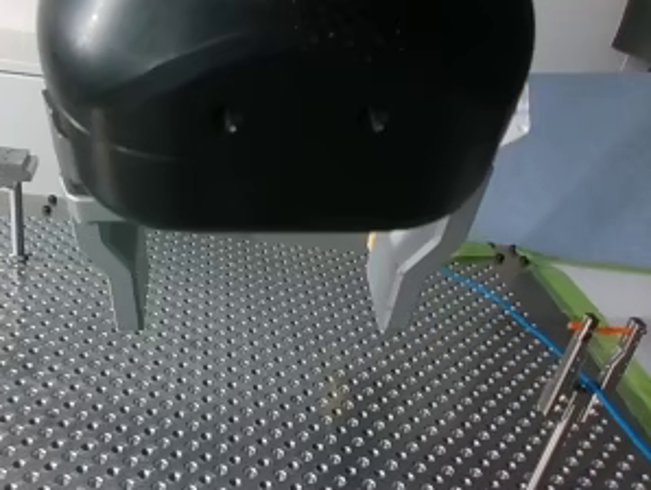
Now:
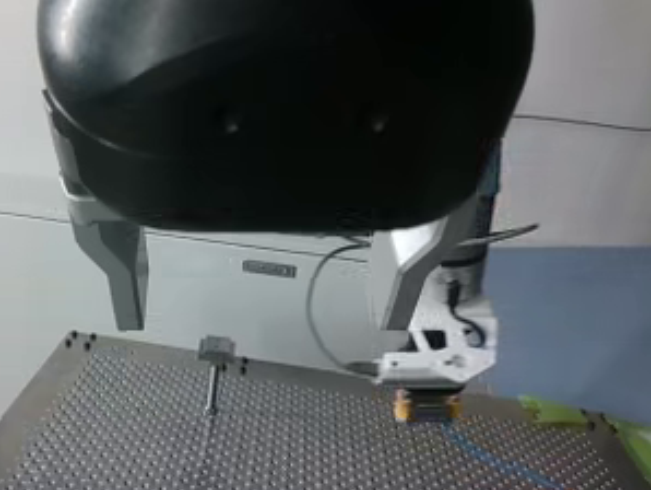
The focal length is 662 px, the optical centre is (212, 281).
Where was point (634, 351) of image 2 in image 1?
[545, 181]
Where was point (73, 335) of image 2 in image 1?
out of view
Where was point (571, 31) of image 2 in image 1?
out of view
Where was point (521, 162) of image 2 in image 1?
out of view
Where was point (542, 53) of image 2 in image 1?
out of view
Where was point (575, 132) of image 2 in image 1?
out of view
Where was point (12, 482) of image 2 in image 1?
out of view
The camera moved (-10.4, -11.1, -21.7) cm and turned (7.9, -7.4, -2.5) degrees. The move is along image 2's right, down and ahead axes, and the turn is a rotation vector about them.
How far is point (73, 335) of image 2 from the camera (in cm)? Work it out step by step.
Same point in image 1: out of view, so can't triangulate
Depth ≈ 104.6 cm
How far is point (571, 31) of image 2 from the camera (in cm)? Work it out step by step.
Same point in image 1: out of view, so can't triangulate
Depth ≈ 143.8 cm
